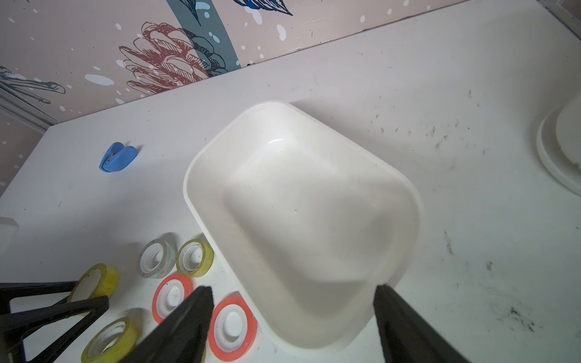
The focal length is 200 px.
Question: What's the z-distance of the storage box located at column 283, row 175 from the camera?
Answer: 291mm

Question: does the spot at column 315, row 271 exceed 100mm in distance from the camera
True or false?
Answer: true

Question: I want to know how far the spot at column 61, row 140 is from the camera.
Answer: 527mm

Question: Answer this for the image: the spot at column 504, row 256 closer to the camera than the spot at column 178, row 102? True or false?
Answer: true

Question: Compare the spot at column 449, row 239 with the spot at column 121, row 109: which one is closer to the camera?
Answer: the spot at column 449, row 239

